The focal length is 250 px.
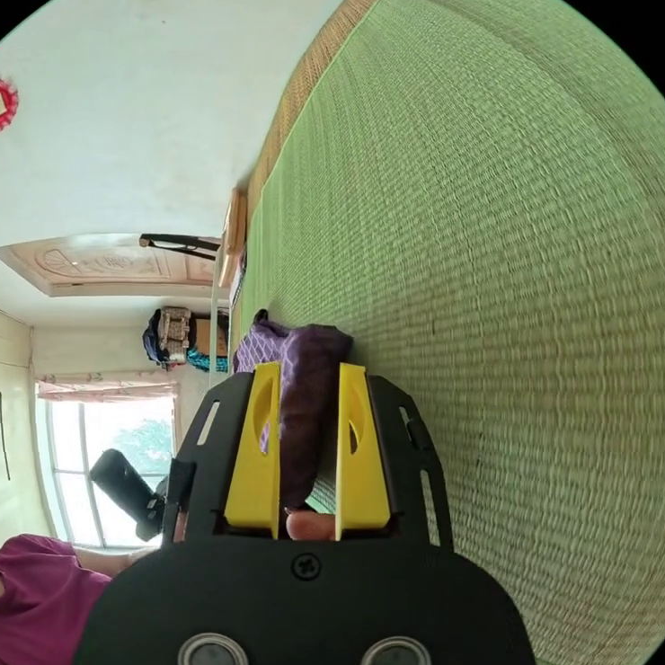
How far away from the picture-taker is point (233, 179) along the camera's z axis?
61.74 inches

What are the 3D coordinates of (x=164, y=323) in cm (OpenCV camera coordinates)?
(-268.0, -22.2, 351.0)

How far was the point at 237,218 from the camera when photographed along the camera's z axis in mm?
1550

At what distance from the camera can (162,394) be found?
426.7 centimetres

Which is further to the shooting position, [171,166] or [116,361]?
[116,361]

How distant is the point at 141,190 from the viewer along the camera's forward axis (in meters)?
1.421

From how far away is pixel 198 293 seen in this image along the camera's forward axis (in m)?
3.533

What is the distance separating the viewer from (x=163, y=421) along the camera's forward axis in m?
4.336

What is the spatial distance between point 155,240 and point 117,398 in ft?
12.930

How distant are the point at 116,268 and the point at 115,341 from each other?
7.915ft

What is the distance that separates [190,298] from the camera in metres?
3.524

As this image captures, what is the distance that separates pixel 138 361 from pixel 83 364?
135.6cm

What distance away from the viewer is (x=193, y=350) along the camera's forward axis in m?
3.864

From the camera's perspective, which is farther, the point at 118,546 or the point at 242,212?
the point at 118,546

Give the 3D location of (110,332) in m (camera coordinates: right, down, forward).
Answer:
(-4.579, -0.201, 3.970)

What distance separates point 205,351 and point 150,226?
8.219 ft

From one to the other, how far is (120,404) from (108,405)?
32.1cm

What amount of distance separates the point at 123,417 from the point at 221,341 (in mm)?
2920

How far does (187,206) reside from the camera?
5.682 ft

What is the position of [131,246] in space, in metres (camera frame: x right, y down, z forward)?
(-2.192, -1.060, 2.202)

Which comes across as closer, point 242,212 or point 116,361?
point 242,212
